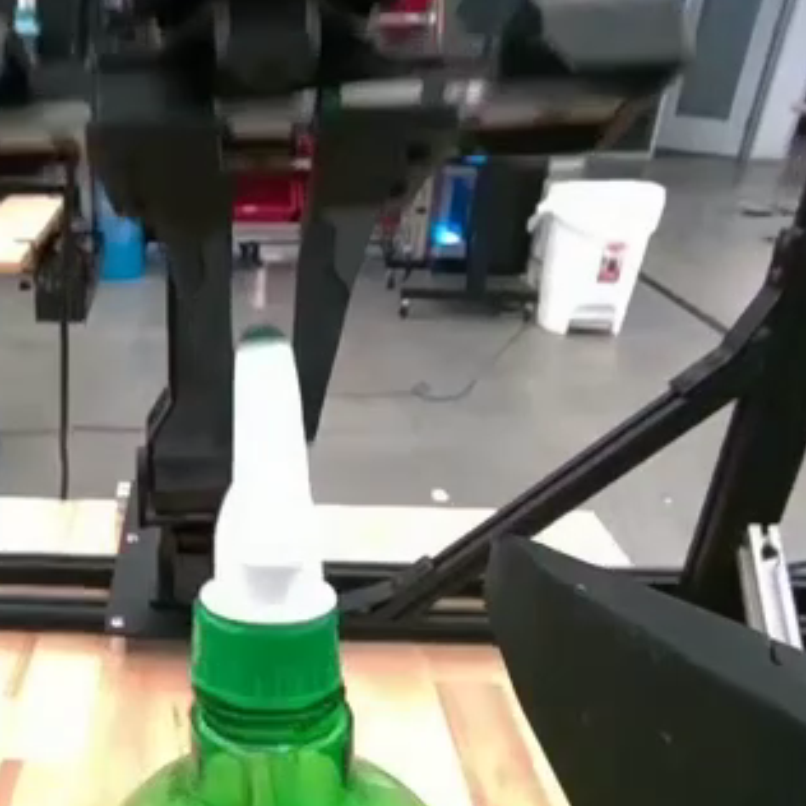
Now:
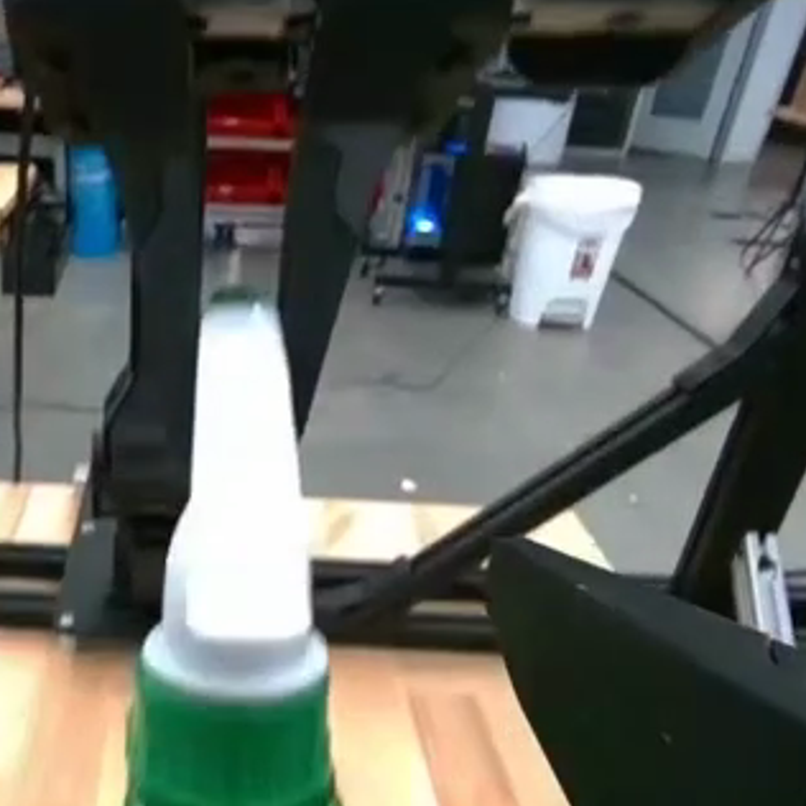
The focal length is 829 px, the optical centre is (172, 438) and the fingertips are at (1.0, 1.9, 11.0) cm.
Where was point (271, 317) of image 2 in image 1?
[288, 351]
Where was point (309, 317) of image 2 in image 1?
[315, 350]
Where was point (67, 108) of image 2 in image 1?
[128, 195]
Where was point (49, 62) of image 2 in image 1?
[117, 167]
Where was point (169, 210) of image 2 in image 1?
[210, 272]
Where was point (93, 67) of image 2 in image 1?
[150, 170]
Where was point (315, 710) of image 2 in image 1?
[327, 630]
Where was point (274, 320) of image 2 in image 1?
[290, 353]
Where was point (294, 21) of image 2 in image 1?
[298, 126]
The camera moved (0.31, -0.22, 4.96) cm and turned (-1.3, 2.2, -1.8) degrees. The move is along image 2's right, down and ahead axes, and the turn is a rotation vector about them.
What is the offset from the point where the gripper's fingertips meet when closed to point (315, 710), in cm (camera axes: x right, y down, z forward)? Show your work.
In image 1: (327, 630)
Lens distortion: small
With the camera's turn undone = (327, 630) rotated by (1.3, -2.2, 1.8) degrees = (288, 613)
Disparity in y = 613 - 710 = -97 px
Pixels from centre = 613 - 438 = 175 px
Depth = (focal length * move down - pixels from centre * move ahead) / disparity = (829 * (-0.22) - 175 * 4.96) / (-97) = (-182.38 - 868) / (-97) = -1050.38 / (-97) = 10.8 cm
Right of the camera = (x - centre x) * depth / focal length = (315 - 172) * 10.8 / 829 = 1.9 cm
Down from the camera = (y - centre y) * depth / focal length = (710 - 438) * 10.8 / 829 = 3.5 cm
Offset = (right, down, depth) - fingertips = (1.9, 3.5, 10.8) - (1.0, 1.9, 11.0) = (0.9, 1.6, -0.2) cm
Would the fingertips close on that exact spot? maybe
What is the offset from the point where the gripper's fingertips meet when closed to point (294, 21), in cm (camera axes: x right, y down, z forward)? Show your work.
In image 1: (298, 126)
Lens distortion: small
With the camera's turn undone = (298, 126) rotated by (1.3, -2.2, 1.8) degrees = (277, 110)
Disparity in y = 110 - 21 = 89 px
Pixels from centre = 110 - 438 = -328 px
Depth = (focal length * move down - pixels from centre * move ahead) / disparity = (829 * (-0.22) - (-328) * 4.96) / 89 = (-182.38 - (-1626.88)) / 89 = 1444.5 / 89 = 16.2 cm
Right of the camera = (x - centre x) * depth / focal length = (294 - 172) * 16.2 / 829 = 2.4 cm
Down from the camera = (y - centre y) * depth / focal length = (21 - 438) * 16.2 / 829 = -8.1 cm
Offset = (right, down, depth) - fingertips = (2.4, -8.1, 16.2) - (1.0, 1.9, 11.0) = (1.4, -10.0, 5.2) cm
Would the fingertips close on that exact spot? no
